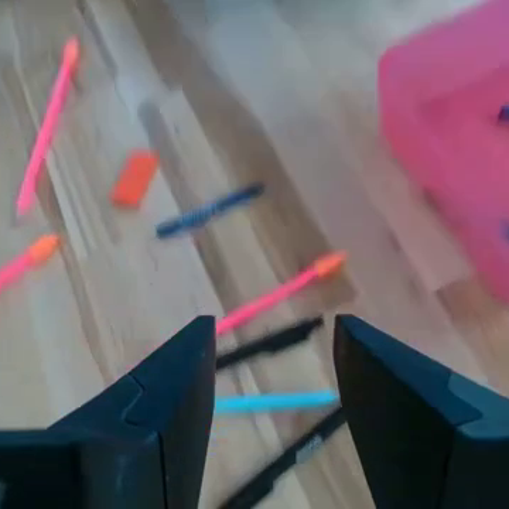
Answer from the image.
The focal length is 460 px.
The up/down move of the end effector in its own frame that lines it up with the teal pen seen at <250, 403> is 14 cm down.
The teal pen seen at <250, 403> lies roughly 20 cm from the fingertips.
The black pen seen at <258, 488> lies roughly 21 cm from the fingertips.
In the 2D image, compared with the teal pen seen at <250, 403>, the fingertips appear higher.
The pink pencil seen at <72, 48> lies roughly 42 cm from the fingertips.
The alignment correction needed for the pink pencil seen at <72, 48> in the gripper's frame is 17 cm to the left and 9 cm up.
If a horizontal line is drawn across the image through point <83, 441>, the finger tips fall above it.
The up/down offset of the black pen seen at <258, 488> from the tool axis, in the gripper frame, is 17 cm down.
